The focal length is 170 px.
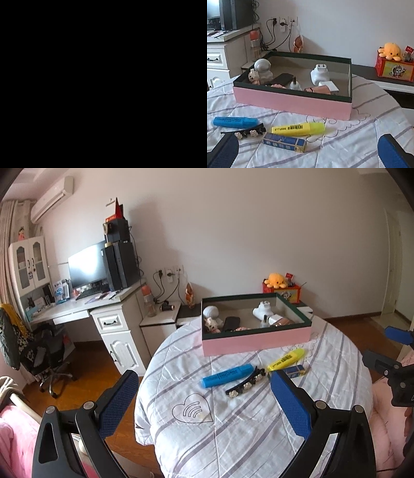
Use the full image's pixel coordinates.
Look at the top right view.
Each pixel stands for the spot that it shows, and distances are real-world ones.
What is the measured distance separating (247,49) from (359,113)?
3.940ft

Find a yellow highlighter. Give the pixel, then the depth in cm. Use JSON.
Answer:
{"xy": [298, 128], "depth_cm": 30.9}

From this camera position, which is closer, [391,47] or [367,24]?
[391,47]

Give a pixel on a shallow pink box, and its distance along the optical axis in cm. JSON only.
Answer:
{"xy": [291, 101], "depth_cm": 36.0}

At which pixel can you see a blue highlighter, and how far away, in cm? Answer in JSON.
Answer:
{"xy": [235, 121], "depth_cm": 31.5}

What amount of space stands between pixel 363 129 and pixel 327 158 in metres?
0.105

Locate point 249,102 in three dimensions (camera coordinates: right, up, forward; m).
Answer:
(-0.148, -0.046, 0.387)

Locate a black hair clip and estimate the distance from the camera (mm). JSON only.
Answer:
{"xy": [245, 133], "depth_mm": 295}

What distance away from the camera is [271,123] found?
1.097 feet

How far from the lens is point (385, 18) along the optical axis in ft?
4.046

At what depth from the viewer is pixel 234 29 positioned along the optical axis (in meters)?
1.197

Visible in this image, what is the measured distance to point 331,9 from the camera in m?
1.303

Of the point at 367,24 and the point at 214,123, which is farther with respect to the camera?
the point at 367,24

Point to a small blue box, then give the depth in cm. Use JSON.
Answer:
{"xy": [284, 142], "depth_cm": 27.9}

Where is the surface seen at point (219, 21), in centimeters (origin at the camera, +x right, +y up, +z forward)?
(-93.4, 64.8, 145.6)

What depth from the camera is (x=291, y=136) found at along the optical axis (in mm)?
306

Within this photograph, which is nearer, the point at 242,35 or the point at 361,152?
the point at 361,152

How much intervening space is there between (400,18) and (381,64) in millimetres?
467

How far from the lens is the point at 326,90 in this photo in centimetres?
37.4

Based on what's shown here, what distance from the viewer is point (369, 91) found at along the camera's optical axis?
452 millimetres

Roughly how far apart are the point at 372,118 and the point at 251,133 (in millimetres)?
260

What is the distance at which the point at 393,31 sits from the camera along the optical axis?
1.263 meters
